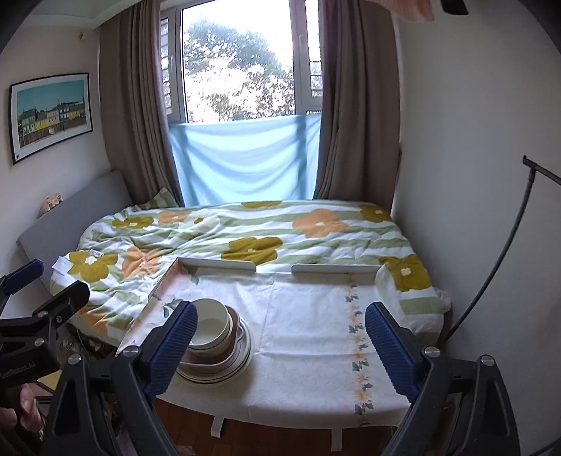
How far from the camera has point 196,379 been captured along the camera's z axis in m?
0.34

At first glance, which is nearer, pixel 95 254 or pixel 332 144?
pixel 95 254

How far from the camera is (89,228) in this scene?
105.7cm

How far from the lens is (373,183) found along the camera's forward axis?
67.40 inches

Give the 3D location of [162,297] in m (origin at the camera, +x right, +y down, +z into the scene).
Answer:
(-0.352, 0.203, 0.578)

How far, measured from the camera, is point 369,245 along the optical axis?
42.11 inches

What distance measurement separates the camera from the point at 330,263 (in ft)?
3.23

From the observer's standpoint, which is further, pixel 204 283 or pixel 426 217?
pixel 426 217

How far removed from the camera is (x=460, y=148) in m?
0.76

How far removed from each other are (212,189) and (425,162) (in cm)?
159.6

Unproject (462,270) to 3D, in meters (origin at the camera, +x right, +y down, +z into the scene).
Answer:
(0.818, 0.176, 0.744)

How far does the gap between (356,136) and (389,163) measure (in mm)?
337

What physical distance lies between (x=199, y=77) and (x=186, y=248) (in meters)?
1.51

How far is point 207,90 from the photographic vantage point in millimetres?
1603

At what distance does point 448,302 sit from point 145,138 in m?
2.32

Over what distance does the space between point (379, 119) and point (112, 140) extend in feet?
7.24

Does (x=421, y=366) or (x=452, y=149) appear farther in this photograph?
(x=452, y=149)

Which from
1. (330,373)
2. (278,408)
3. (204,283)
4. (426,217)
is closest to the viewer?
(278,408)

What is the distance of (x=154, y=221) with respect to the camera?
1352 mm

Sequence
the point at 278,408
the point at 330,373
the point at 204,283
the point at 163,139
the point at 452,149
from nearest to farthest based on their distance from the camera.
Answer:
the point at 278,408 → the point at 330,373 → the point at 204,283 → the point at 452,149 → the point at 163,139

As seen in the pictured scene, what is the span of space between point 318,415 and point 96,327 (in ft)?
3.15

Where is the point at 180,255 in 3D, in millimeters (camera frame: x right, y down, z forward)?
(-520, 136, 1083)

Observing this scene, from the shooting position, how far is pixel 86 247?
37.95 inches
